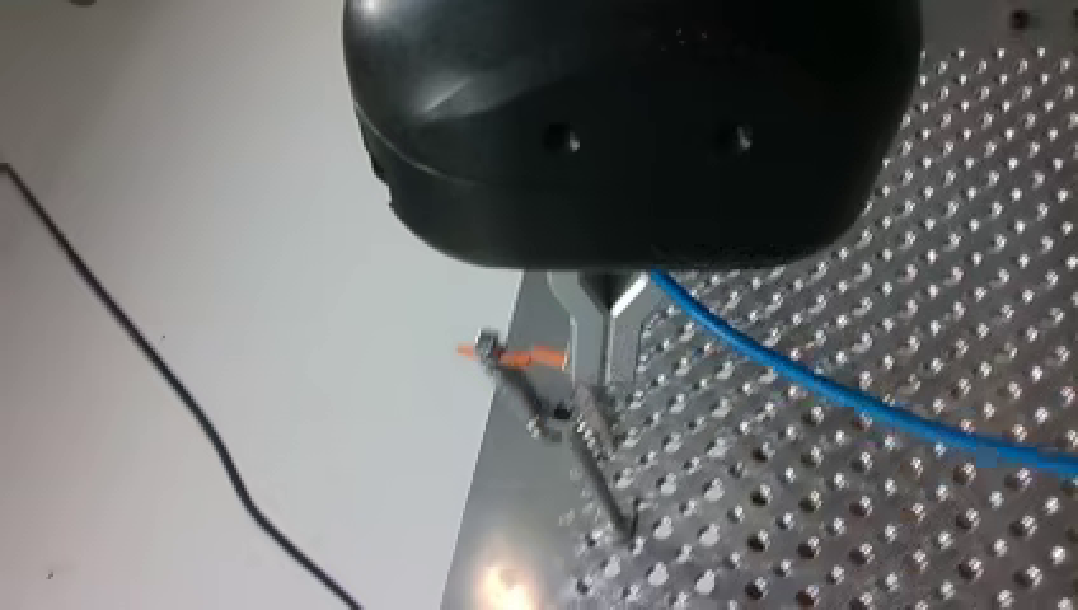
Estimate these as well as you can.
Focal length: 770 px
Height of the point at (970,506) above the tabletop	0 millimetres
